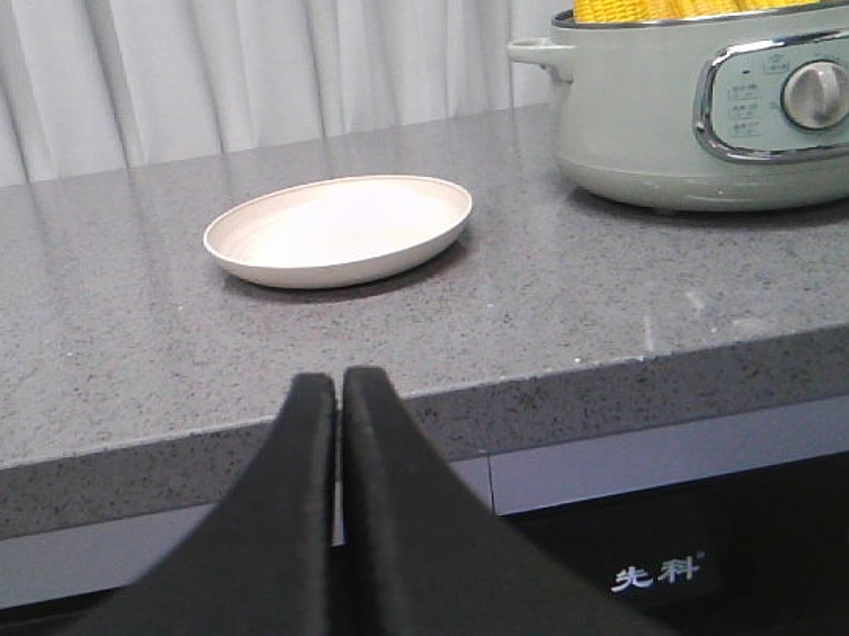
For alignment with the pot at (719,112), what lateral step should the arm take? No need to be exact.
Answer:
24 cm right
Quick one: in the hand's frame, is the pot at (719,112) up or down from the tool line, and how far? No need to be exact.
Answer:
4 cm down
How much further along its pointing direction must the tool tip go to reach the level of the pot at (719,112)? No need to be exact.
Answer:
37 cm
